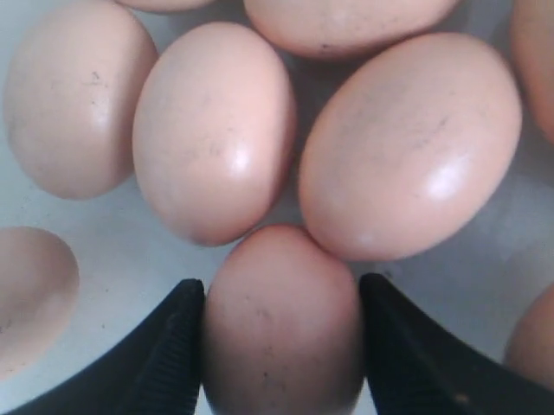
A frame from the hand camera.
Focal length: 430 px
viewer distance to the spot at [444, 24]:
0.12 meters
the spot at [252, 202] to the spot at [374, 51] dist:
0.04 meters
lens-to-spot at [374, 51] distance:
0.09 meters
